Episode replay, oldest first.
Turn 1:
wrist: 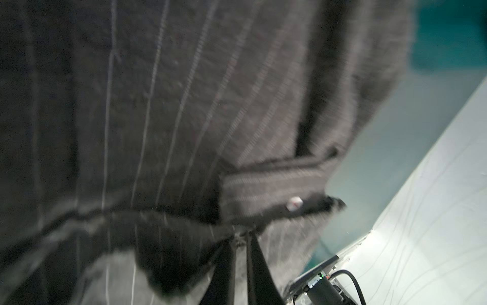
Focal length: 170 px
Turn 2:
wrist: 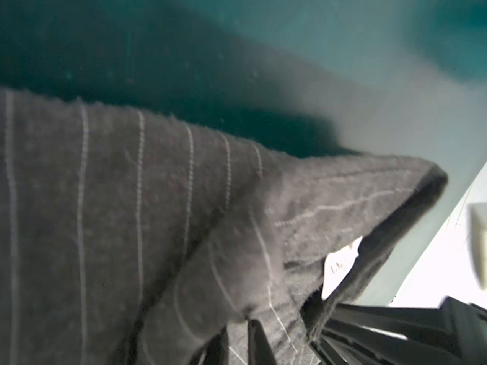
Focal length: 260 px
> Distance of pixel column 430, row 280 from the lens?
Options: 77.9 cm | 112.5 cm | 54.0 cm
54.0 cm
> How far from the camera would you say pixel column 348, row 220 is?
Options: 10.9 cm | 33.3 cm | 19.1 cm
10.9 cm
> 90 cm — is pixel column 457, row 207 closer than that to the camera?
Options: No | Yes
Yes
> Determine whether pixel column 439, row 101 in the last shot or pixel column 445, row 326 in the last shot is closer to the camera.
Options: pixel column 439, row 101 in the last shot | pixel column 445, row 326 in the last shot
pixel column 445, row 326 in the last shot
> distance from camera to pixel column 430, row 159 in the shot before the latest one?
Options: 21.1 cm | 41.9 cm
41.9 cm
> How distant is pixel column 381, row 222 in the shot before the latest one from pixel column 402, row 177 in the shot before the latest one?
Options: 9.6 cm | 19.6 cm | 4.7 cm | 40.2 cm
19.6 cm
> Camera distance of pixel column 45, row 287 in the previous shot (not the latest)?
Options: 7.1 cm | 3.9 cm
7.1 cm
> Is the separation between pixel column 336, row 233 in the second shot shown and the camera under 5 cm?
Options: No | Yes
No
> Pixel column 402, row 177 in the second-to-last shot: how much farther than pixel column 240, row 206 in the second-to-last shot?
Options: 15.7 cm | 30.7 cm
30.7 cm
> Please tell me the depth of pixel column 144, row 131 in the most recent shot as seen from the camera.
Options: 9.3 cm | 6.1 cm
6.1 cm
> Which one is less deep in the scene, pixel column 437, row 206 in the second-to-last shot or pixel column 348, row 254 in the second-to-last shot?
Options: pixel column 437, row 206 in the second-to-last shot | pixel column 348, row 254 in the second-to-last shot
pixel column 437, row 206 in the second-to-last shot
